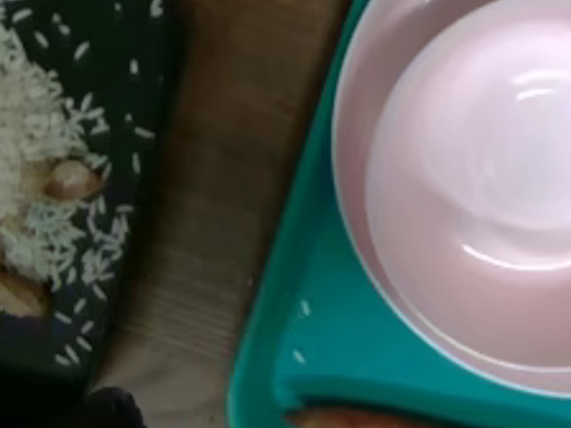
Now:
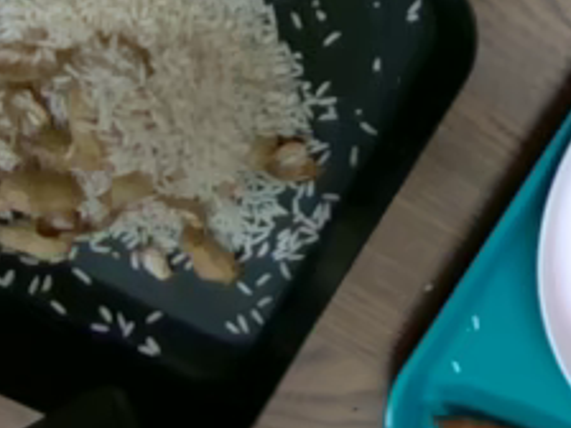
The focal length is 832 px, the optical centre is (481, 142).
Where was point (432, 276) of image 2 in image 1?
[250, 269]
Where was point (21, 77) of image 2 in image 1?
out of view
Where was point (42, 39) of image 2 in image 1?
out of view
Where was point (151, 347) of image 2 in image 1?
out of view
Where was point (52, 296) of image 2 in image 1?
out of view
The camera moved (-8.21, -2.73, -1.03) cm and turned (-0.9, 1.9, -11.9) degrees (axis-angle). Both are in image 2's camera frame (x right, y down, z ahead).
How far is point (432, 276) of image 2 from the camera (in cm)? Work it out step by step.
Match in image 1: (250, 269)
Lens distortion: small
Corrected for the turn = (250, 269) rotated by (0.9, -1.9, 11.9) degrees = (200, 203)
Parallax in x = 200 − 432 = -232 px
Pixels from centre = 200 − 481 = -281 px
Depth = (focal length × move right − pixels from centre × move ahead) / parallax = (832 × (-8.21) − (-281) × (-1.03)) / (-232) = (-6830.72 − 289.43) / (-232) = -7120.15 / (-232) = 30.7 cm
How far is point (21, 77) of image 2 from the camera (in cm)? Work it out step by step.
Match in image 1: out of view, so can't triangulate
Depth ≈ 26.6 cm
